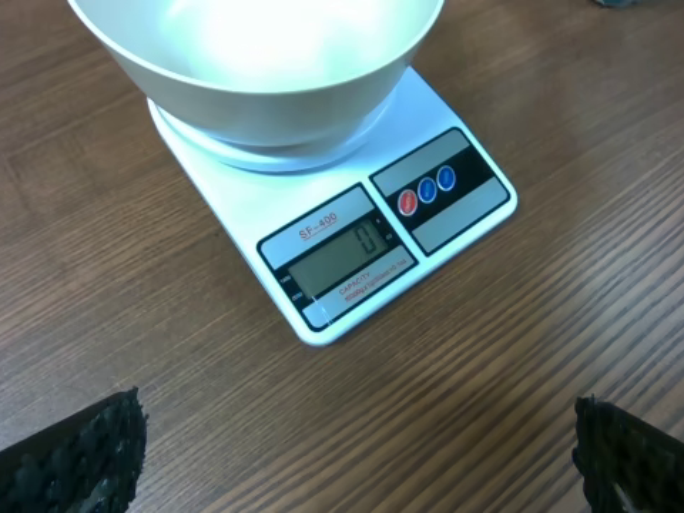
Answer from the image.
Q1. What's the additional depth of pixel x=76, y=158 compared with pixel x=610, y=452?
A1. Around 192 mm.

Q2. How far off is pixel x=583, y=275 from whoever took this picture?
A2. Around 270 mm.

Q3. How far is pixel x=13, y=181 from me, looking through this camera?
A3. Around 268 mm.

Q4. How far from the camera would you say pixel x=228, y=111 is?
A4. Around 187 mm.

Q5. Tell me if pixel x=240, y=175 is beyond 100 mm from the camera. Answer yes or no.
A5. Yes.

